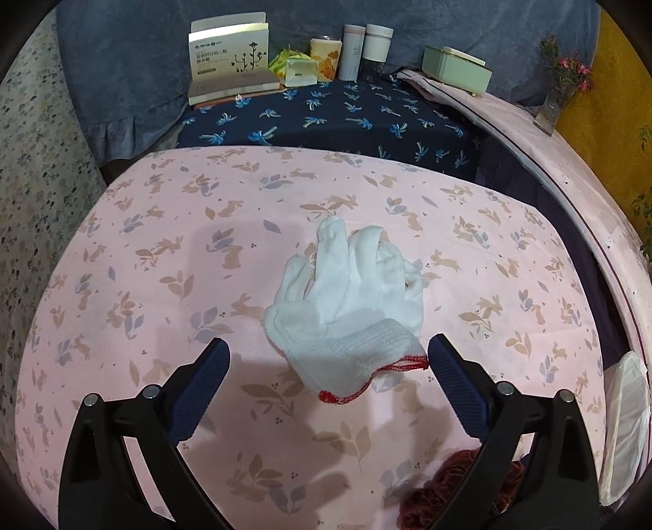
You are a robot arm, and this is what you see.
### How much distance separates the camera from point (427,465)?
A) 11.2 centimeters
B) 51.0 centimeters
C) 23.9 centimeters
A) 11.2 centimeters

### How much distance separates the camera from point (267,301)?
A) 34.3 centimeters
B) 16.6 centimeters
B) 16.6 centimeters

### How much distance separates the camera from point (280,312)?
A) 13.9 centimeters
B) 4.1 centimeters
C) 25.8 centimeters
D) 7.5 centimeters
A) 13.9 centimeters

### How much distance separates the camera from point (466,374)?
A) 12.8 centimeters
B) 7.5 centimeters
B) 7.5 centimeters

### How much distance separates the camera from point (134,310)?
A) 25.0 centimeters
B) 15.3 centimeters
B) 15.3 centimeters

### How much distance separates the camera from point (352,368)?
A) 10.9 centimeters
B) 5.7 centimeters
A) 10.9 centimeters

